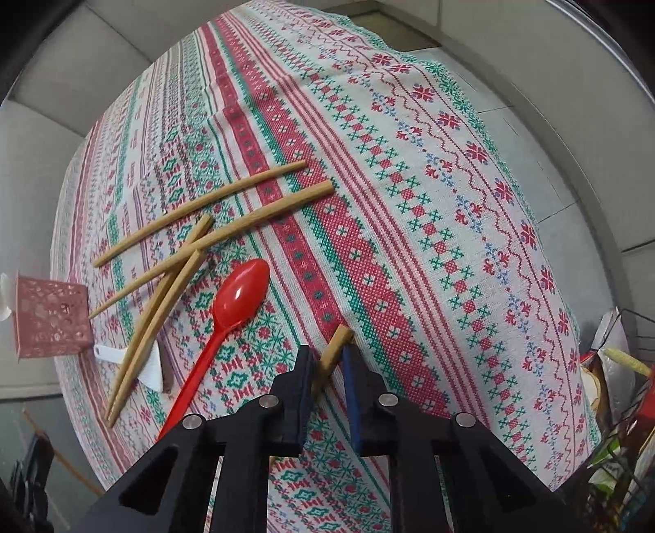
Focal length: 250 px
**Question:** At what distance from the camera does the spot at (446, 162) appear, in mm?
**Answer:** 122 mm

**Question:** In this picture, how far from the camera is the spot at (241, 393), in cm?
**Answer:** 13.8 cm

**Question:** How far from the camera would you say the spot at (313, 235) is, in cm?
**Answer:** 13.6 cm

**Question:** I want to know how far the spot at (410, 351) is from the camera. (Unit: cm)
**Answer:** 12.1 cm

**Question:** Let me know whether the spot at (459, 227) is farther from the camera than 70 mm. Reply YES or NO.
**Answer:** YES

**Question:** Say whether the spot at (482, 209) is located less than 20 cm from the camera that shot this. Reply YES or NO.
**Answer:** YES

